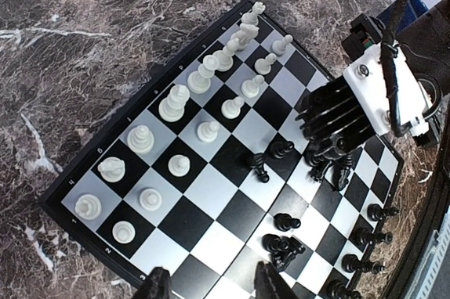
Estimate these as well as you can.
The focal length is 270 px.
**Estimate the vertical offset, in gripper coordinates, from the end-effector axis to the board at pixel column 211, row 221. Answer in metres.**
Down by 0.053 metres.

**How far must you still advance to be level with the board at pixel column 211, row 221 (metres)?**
0.091 metres.

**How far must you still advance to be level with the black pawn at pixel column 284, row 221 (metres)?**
0.097 metres.

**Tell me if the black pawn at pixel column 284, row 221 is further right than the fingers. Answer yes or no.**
Yes.

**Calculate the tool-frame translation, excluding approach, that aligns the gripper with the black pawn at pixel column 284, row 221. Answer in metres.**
Right by 0.060 metres and down by 0.061 metres.

